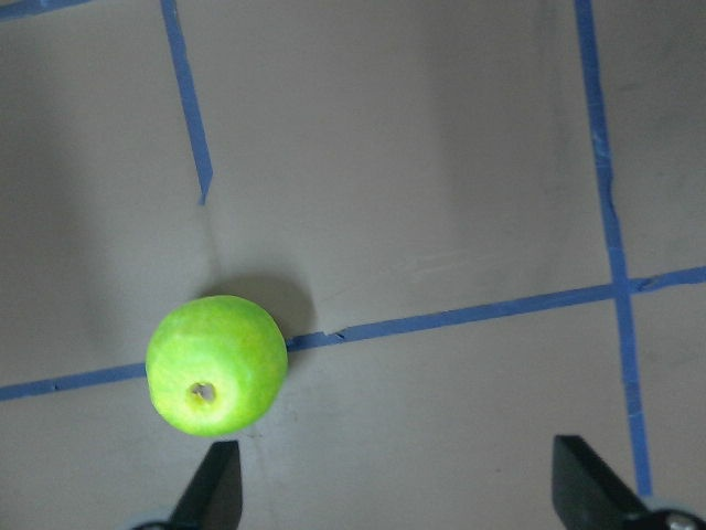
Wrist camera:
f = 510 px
Question: Figure out whether the apple at (x=216, y=352) lies left or right of the hand.
Answer: Left

Question: By how much should the gripper move forward to bring its tips level with the apple at (x=216, y=352)?
Answer: Approx. 11.6 cm

